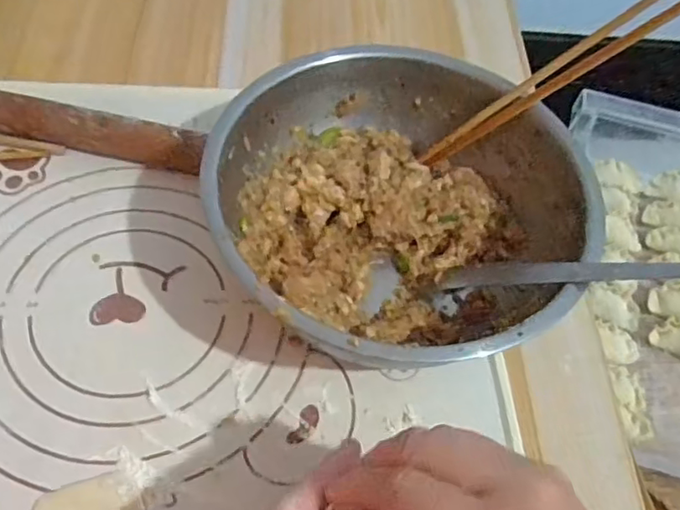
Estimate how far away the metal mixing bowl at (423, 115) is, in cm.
38.9
